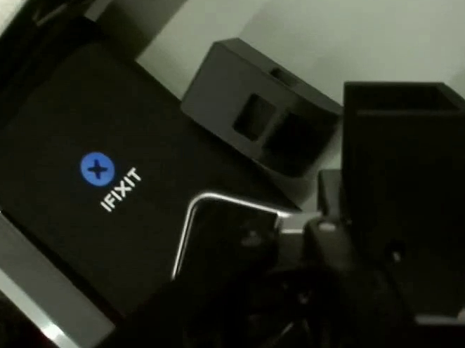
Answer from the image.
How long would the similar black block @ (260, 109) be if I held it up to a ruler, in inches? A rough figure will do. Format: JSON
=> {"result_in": 3}
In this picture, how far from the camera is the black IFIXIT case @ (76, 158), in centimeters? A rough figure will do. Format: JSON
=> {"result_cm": 31}
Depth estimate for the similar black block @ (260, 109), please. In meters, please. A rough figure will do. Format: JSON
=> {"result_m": 0.28}
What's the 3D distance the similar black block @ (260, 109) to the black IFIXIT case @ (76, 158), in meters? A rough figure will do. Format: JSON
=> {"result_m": 0.12}
